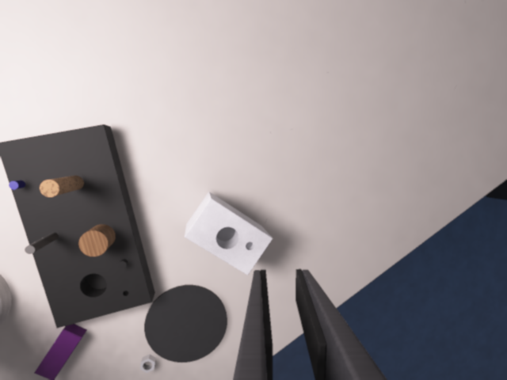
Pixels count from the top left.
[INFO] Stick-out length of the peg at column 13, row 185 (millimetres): 12
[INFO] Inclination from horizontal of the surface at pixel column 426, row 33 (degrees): 0
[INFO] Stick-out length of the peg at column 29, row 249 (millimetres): 44
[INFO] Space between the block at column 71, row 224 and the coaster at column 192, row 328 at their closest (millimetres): 6
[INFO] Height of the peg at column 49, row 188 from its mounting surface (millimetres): 54
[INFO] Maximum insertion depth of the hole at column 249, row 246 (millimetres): 8
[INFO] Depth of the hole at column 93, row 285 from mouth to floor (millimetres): 20
